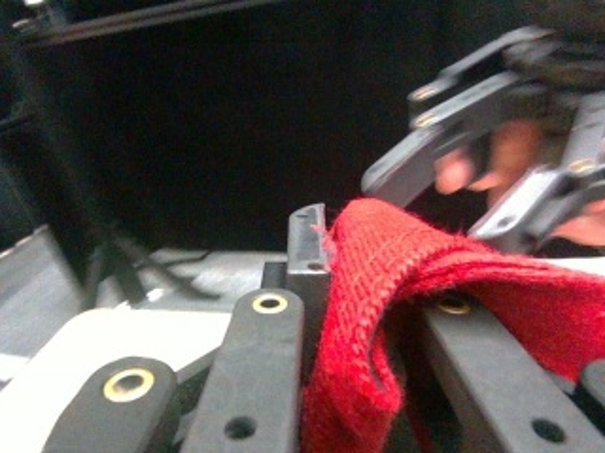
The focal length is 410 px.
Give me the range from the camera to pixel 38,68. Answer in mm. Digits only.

1202

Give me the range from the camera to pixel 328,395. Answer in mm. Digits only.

70

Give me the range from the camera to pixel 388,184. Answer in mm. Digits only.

167

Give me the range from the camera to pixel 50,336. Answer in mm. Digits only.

1564

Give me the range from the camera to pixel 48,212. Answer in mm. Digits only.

1357

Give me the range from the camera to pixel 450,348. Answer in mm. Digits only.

65

